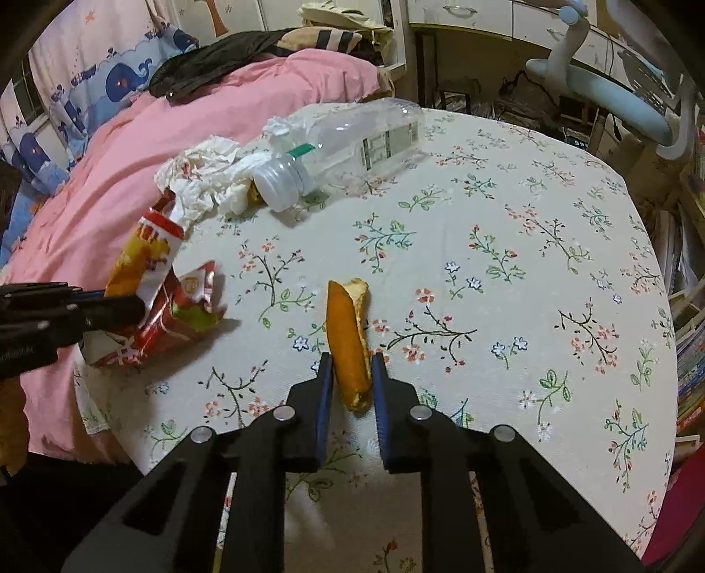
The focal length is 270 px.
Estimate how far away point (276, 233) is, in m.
0.198
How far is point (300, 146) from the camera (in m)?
0.184
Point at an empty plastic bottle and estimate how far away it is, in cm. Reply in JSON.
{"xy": [347, 146], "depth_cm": 18.7}
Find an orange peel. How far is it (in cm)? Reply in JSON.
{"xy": [347, 334], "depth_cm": 12.7}
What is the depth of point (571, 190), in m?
0.194
